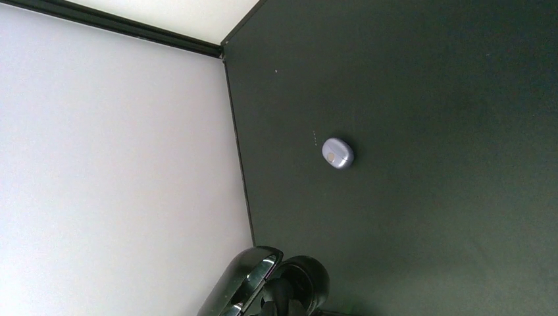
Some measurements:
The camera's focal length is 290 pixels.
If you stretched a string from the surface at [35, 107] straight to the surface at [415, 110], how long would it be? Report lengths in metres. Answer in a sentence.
Measured in 3D, the distance from the surface at [35, 107] to the surface at [415, 110] is 0.697 m.
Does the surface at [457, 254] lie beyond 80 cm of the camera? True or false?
false
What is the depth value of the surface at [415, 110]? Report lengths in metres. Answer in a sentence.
Measured from the camera, the surface at [415, 110] is 0.425 m away.
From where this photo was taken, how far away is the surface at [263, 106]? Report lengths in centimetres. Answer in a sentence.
From the lens, the surface at [263, 106] is about 69.2 cm away.
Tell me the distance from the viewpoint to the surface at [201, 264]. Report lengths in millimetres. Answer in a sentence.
The surface at [201, 264] sits 672 mm from the camera.
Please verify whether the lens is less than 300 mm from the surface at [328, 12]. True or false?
false
